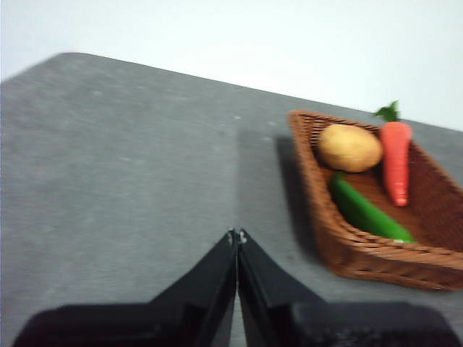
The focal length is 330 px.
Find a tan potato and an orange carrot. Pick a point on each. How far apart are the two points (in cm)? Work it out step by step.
Tan potato: at (350, 148), depth ≈ 42.0 cm
Orange carrot: at (396, 160), depth ≈ 43.6 cm
Offset across the image ≈ 6.7 cm
Depth offset = 43.6 − 42.0 = 1.6 cm
Straight-line distance = √(offset across the image² + depth offset²) = √(6.7² + 1.6²) = 6.9 cm
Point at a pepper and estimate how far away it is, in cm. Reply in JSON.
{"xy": [368, 213], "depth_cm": 33.1}
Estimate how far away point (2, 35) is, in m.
0.67
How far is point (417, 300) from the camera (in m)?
0.29
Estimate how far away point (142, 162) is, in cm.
38.5
